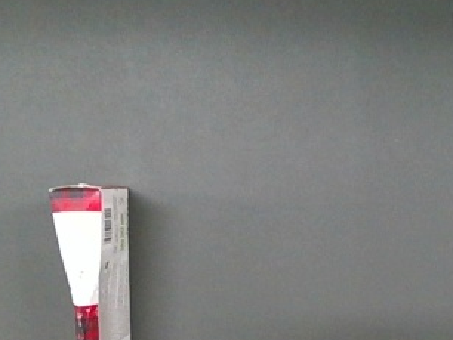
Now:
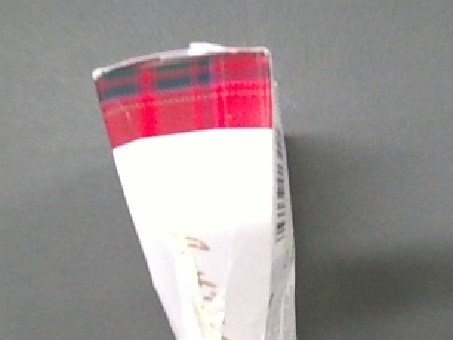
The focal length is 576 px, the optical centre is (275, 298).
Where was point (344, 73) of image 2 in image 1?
[168, 150]
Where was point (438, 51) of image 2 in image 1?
[216, 145]
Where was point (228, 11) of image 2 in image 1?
[112, 114]
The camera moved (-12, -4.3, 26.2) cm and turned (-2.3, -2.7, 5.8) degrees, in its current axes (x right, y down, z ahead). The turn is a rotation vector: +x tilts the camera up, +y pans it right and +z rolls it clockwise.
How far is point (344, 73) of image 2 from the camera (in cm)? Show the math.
Match in image 1: (168, 150)
Lens distortion: small
Without the rotation = (168, 150) rotated by (2.3, 2.7, -5.8) degrees = (179, 137)
Shift in x = 179 − 344 = -165 px
Pixels from centre = 179 − 275 = -96 px
Depth = (focal length × move right − pixels from centre × move ahead) ÷ shift = (576 × (-12) − (-96) × 26.2) ÷ (-165) = (-6912 − (-2515.2)) ÷ (-165) = -4396.8 ÷ (-165) = 26.6 cm
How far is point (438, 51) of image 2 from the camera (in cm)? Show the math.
Match in image 1: (216, 145)
Lens distortion: small
Without the rotation = (216, 145) rotated by (2.3, 2.7, -5.8) degrees = (226, 126)
Shift in x = 226 − 438 = -212 px
Pixels from centre = 226 − 275 = -49 px
Depth = (focal length × move right − pixels from centre × move ahead) ÷ shift = (576 × (-12) − (-49) × 26.2) ÷ (-212) = (-6912 − (-1283.8)) ÷ (-212) = -5628.2 ÷ (-212) = 26.5 cm
